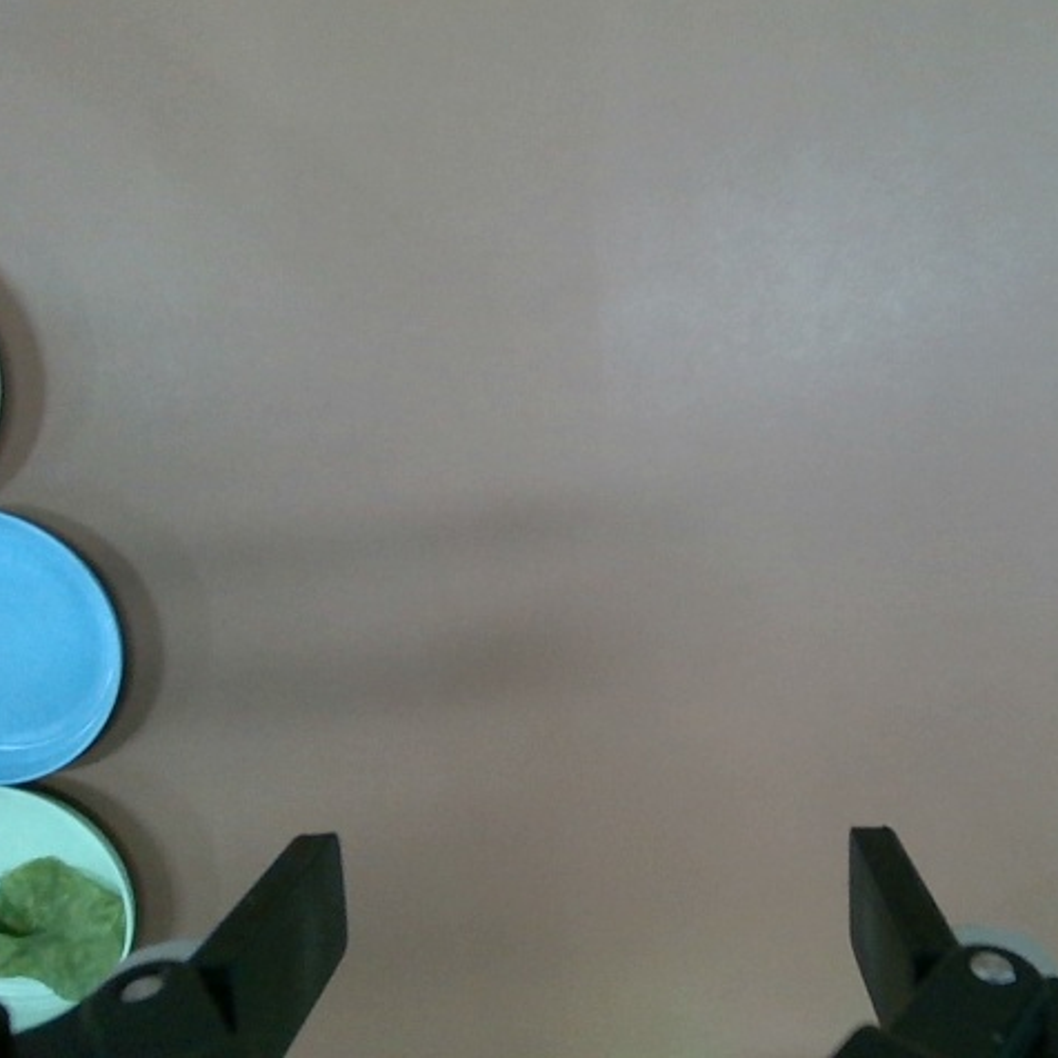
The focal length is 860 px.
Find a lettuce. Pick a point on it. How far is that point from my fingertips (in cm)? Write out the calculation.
Where the fingertips would meet: pixel (599, 841), depth ≈ 16.4 cm
Lettuce: pixel (32, 916), depth ≈ 63.4 cm
Ahead = object depth - fingertip depth = 63.4 - 16.4 = 47.0 cm
Right of the fingertips ≈ -45.3 cm
Down from the fingertips ≈ 22.9 cm
Distance = √(ahead² + right² + down²) = √(47.0² + (-45.3)² + 22.9²) = 69.2 cm
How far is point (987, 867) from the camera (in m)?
0.64
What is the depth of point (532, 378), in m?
0.58
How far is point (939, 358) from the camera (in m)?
0.58
